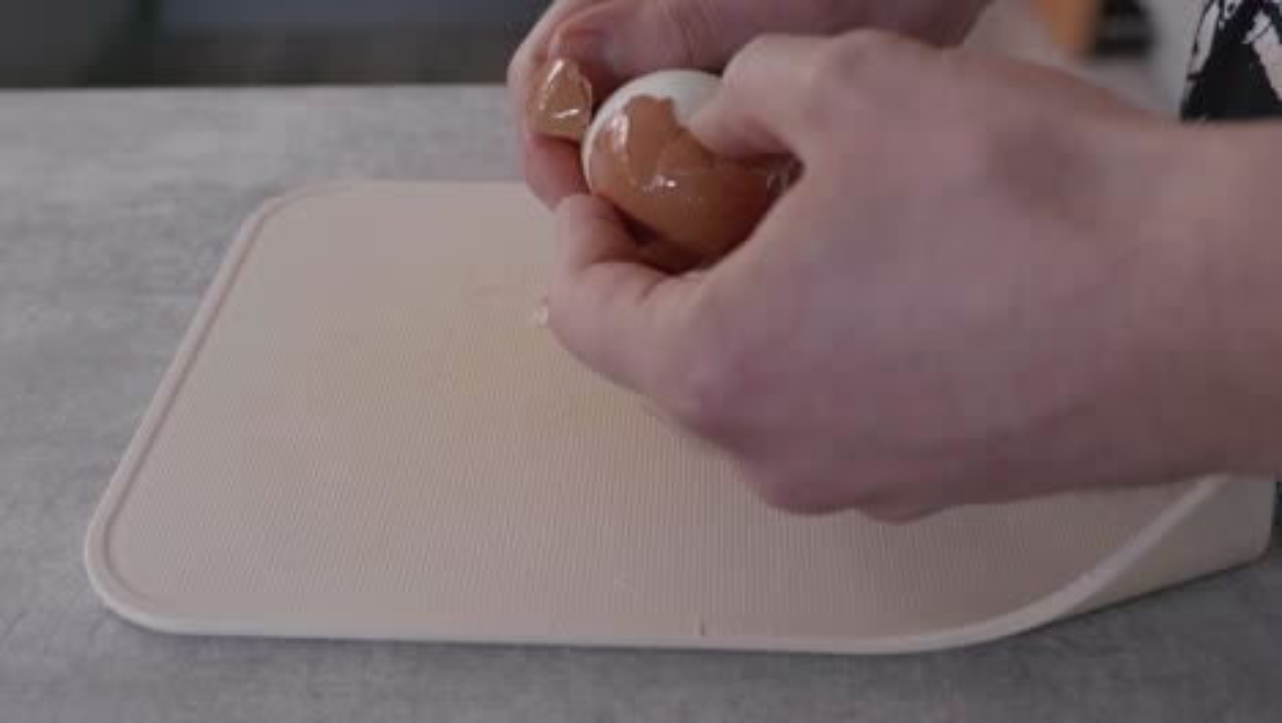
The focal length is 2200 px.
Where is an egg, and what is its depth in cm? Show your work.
Position in the image: (672, 165)
Opposite edges: (549, 67), (749, 234)
Apparent size = √((749 - 549)² + (234 - 67)²) = 261 px
Actual size ≈ 6.2 cm
Depth = focal length × actual size / apparent size = 2200 × 6.2 / 261 = 52.3 cm
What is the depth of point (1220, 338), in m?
0.392
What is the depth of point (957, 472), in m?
0.428
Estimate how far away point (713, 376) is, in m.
0.436
